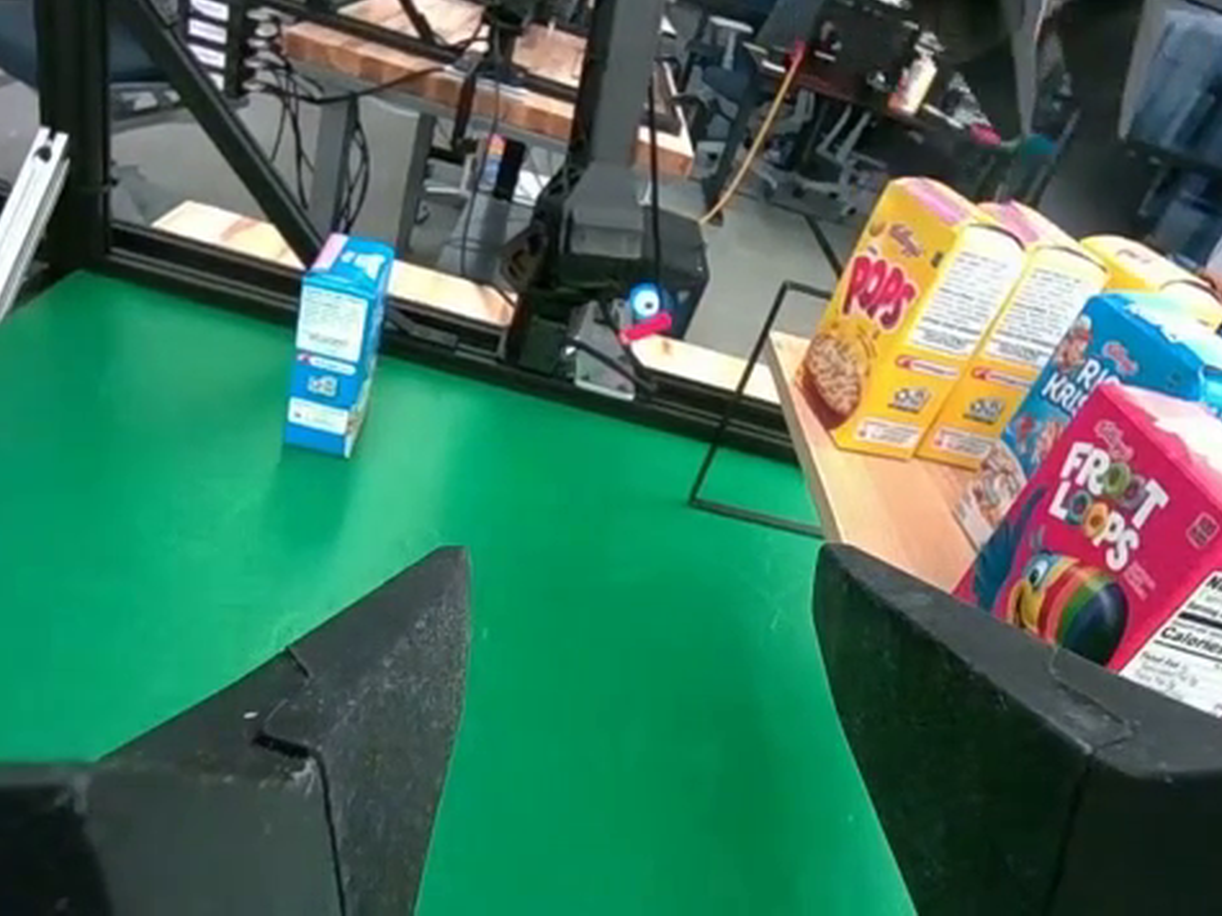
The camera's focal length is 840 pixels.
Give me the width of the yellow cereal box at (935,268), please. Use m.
0.082
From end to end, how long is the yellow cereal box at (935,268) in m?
0.133
